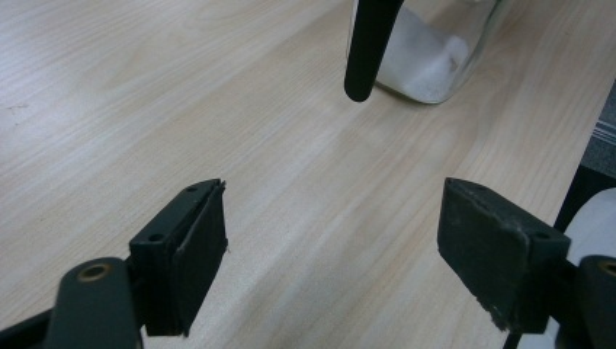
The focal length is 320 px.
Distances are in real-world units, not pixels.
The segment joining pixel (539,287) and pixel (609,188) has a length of 33.7cm.
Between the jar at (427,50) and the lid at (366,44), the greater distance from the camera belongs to the jar.
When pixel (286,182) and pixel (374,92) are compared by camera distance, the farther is pixel (374,92).
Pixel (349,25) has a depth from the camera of 23.8cm.
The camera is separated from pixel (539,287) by 6.6cm.
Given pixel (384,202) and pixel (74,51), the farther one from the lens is pixel (74,51).
